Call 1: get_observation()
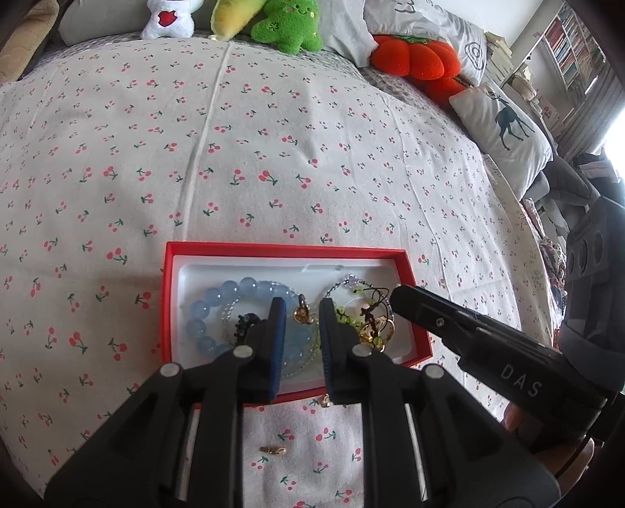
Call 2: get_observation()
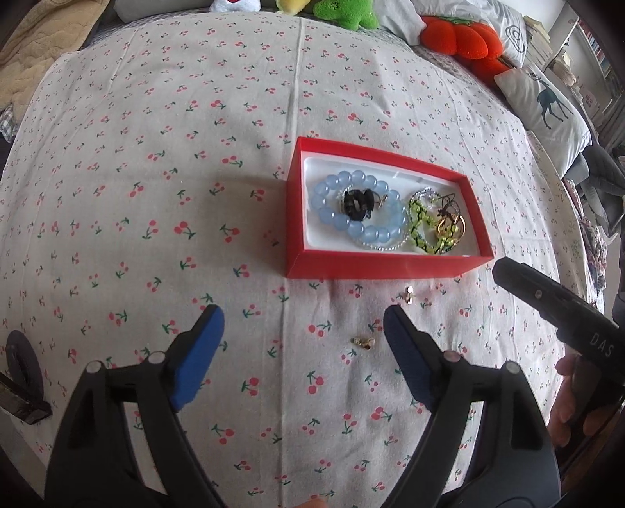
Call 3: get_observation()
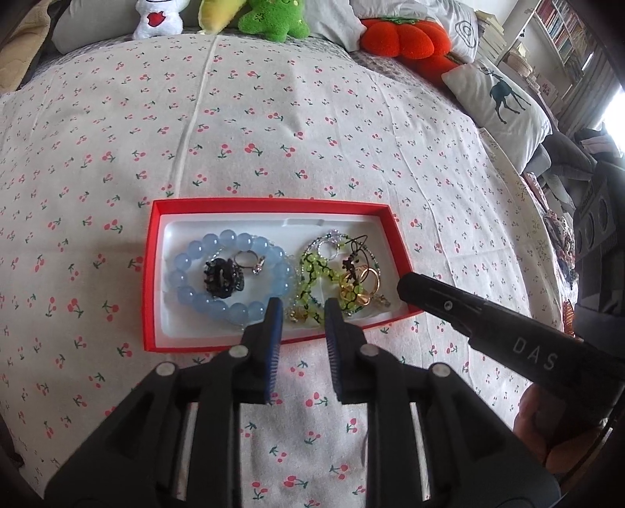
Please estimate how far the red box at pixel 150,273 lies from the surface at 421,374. 14.0 cm.
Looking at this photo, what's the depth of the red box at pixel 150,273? 11.7 cm.
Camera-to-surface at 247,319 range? 13.2 cm.
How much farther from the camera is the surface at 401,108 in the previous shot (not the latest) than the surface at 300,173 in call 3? 5.7 cm.
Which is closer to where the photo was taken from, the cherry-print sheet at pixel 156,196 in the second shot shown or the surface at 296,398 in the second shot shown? The surface at 296,398 in the second shot shown.
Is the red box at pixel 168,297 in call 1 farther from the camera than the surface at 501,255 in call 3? No.
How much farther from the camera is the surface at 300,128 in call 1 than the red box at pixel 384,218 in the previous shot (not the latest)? 9.2 cm.
